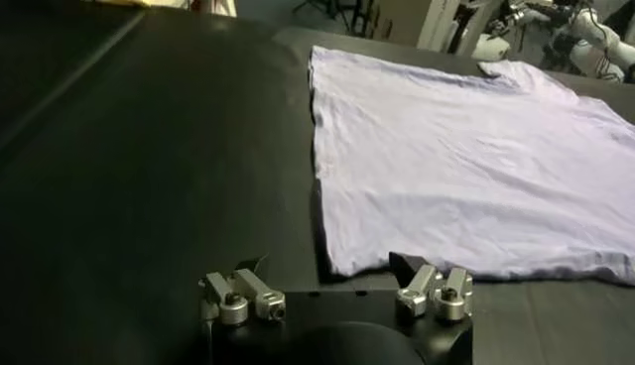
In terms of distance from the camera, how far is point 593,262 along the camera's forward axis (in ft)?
0.94

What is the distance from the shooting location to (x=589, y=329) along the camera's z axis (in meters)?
0.25

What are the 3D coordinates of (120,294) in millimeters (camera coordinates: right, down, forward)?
(-124, 69, 204)

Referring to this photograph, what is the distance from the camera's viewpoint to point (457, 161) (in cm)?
37.1

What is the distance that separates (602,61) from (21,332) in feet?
7.95

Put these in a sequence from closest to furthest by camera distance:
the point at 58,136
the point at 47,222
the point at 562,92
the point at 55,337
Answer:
1. the point at 55,337
2. the point at 47,222
3. the point at 58,136
4. the point at 562,92

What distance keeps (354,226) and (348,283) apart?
2.02 inches

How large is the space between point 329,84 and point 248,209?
0.25 meters

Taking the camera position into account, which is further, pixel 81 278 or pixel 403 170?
pixel 403 170

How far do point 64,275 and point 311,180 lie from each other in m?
0.20

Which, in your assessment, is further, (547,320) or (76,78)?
(76,78)

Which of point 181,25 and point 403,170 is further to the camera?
point 181,25

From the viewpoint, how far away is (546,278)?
277mm

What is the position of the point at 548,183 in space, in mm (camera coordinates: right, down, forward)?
(265, 0, 372)

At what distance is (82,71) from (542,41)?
4.78 metres

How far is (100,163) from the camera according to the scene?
277mm

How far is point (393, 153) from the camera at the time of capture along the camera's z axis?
359mm

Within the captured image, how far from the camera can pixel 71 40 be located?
414 mm

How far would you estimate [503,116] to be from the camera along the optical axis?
47.7 cm

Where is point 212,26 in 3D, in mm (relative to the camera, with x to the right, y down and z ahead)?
(-168, -251, 519)

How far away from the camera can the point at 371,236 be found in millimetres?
270

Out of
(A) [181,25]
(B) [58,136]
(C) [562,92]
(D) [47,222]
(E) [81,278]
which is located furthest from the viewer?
(C) [562,92]

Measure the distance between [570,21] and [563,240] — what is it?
1.73m
